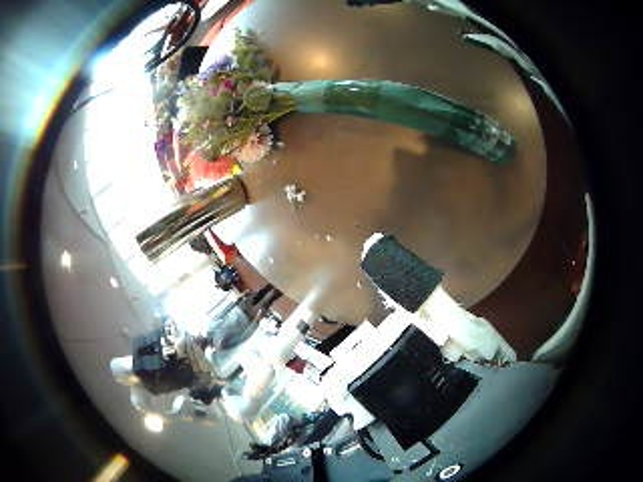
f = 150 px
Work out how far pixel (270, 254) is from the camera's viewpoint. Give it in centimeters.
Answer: 45.6 centimeters.
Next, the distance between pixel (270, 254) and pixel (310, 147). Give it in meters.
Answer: 0.344 meters.
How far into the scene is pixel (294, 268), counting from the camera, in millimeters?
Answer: 414 millimeters.
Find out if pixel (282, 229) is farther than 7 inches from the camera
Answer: Yes.
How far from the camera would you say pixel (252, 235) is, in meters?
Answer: 0.461 meters.
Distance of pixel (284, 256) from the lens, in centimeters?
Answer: 40.9 centimeters.
